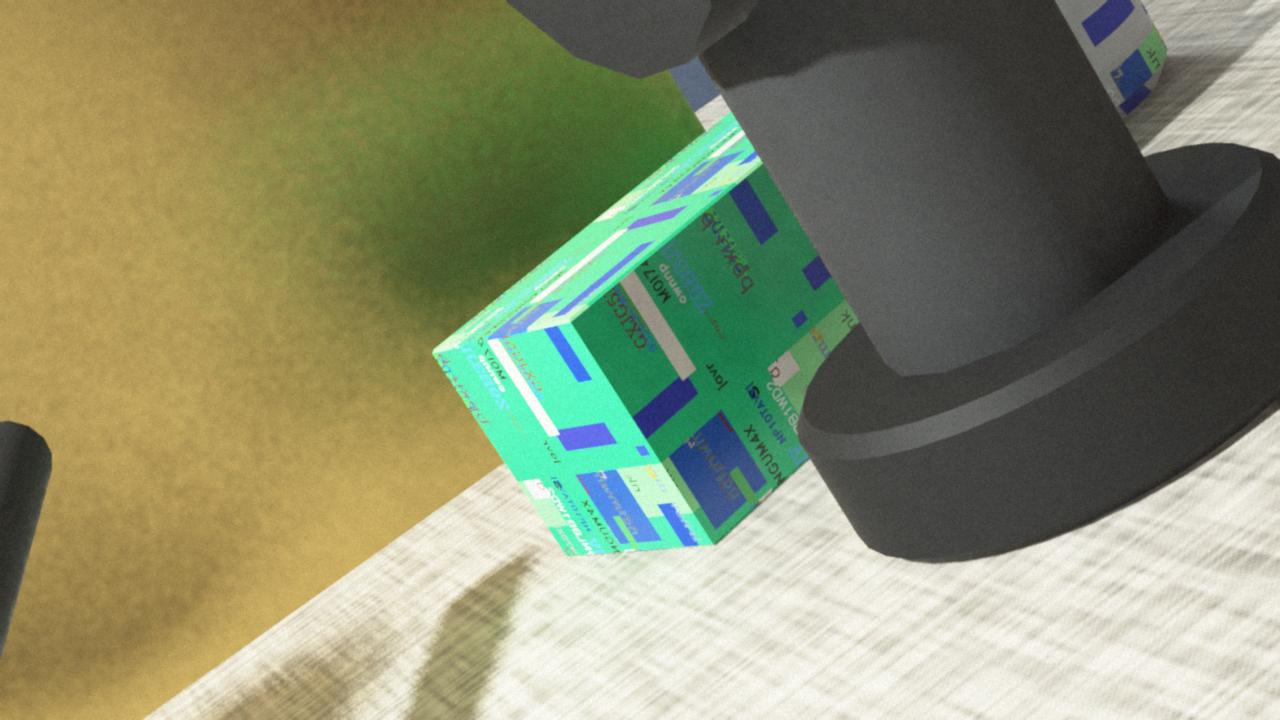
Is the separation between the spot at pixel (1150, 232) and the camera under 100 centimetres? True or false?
True.
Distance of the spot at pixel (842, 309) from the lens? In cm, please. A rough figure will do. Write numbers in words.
Sixty-nine centimetres.
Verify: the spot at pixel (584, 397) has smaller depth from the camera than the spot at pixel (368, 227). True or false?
True.
